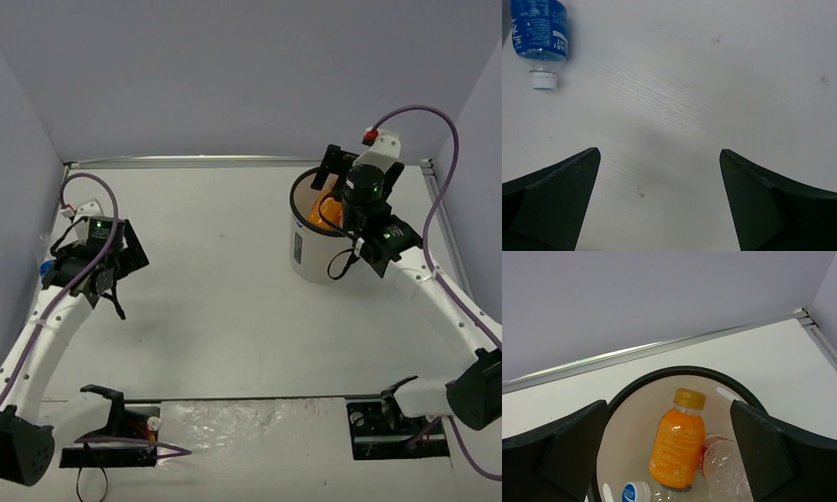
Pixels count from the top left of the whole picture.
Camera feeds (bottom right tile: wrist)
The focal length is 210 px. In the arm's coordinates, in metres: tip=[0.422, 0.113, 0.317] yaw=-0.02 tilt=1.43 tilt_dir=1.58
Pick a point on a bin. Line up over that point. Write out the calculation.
Bin: at (659, 373)
Spot straight below the gripper: (689, 445)
Error right in the picture ~ -0.028 m
Error up in the picture ~ 0.076 m
Picture right, in the arm's axes = (cos(yaw), sin(yaw)) = (cos(-0.02), sin(-0.02)) = (1.000, -0.020)
Picture up, in the arm's axes = (-sin(yaw), cos(yaw)) = (0.020, 1.000)
Move = error right * picture right + error up * picture up = -0.028 * (1.000, -0.020) + 0.076 * (0.020, 1.000) = (-0.026, 0.077) m
New position = tip + move = (0.422, 0.113) + (-0.026, 0.077) = (0.396, 0.190) m
Length of the move = sqrt((-0.026)**2 + 0.077**2) = 0.081 m
Already lined up (within 0.02 m)? 0.081 >= 0.02, so no
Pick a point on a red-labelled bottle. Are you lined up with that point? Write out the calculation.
Red-labelled bottle: at (724, 462)
Spot straight below the gripper: (689, 445)
Error right in the picture ~ 0.038 m
Error up in the picture ~ -0.021 m
Picture right, in the arm's axes = (cos(yaw), sin(yaw)) = (cos(-0.02), sin(-0.02)) = (1.000, -0.020)
Picture up, in the arm's axes = (-sin(yaw), cos(yaw)) = (0.020, 1.000)
Move = error right * picture right + error up * picture up = 0.038 * (1.000, -0.020) + (-0.021) * (0.020, 1.000) = (0.038, -0.022) m
New position = tip + move = (0.422, 0.113) + (0.038, -0.022) = (0.460, 0.091) m
Length of the move = sqrt(0.038**2 + (-0.022)**2) = 0.044 m
Lined up (within 0.02 m)? 0.044 >= 0.02, so no
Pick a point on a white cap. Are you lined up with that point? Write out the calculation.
White cap: at (632, 492)
Spot straight below the gripper: (689, 445)
Error right in the picture ~ -0.069 m
Error up in the picture ~ -0.049 m
Picture right, in the arm's axes = (cos(yaw), sin(yaw)) = (cos(-0.02), sin(-0.02)) = (1.000, -0.020)
Picture up, in the arm's axes = (-sin(yaw), cos(yaw)) = (0.020, 1.000)
Move = error right * picture right + error up * picture up = -0.069 * (1.000, -0.020) + (-0.049) * (0.020, 1.000) = (-0.070, -0.048) m
New position = tip + move = (0.422, 0.113) + (-0.070, -0.048) = (0.352, 0.065) m
Length of the move = sqrt((-0.070)**2 + (-0.048)**2) = 0.085 m
Lined up (within 0.02 m)? 0.085 >= 0.02, so no
